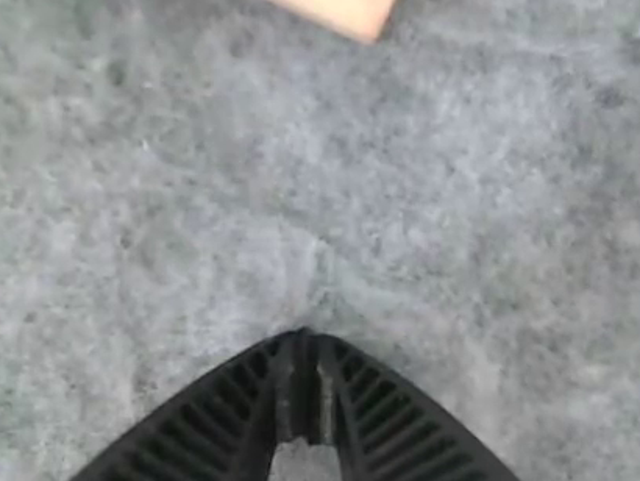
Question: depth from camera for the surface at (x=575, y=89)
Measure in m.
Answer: 0.112 m, roughly.

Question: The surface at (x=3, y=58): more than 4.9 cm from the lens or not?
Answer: yes

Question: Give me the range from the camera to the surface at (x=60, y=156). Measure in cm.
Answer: The depth is 11.0 cm.

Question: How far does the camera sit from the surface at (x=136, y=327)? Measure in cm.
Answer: I'd say 11.7 cm.

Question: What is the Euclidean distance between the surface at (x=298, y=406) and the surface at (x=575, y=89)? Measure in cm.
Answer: approx 6.8 cm

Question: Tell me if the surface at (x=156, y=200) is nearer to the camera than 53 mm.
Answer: no

